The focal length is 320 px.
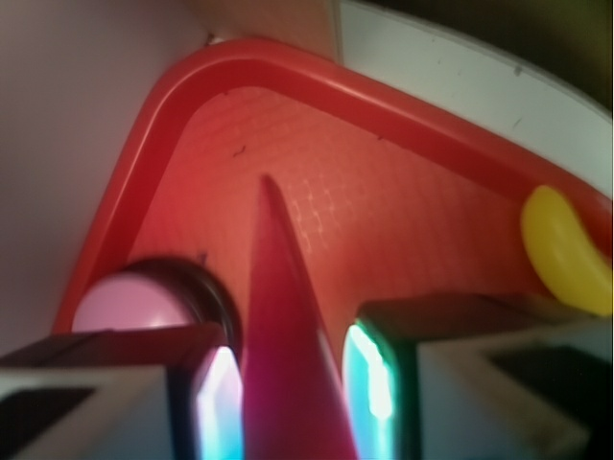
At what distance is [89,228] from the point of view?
0.523ft

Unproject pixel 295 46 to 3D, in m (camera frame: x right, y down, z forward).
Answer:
(0.002, -0.084, 0.138)

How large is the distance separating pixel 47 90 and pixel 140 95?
0.044 m

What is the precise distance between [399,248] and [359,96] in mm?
71

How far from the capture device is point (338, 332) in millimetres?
151

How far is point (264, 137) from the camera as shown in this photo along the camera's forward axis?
0.158m

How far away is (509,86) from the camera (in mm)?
140

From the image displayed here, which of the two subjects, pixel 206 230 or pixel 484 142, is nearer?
pixel 484 142

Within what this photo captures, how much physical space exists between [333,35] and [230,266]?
115mm

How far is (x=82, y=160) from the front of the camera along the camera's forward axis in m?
0.140

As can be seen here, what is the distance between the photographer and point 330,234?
0.503ft

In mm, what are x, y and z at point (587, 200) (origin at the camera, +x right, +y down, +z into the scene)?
(119, -14, 116)

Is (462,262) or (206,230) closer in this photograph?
(462,262)

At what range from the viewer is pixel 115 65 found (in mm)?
133

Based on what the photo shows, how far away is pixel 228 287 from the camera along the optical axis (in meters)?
0.164

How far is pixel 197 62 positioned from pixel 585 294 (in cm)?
19.7

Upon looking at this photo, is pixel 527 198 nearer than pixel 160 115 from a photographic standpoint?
Yes

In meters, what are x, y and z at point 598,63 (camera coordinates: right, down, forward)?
(0.144, -0.080, 0.127)

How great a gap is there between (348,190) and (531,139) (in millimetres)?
88

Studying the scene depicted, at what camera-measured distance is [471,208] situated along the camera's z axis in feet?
0.461

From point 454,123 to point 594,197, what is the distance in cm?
6.4
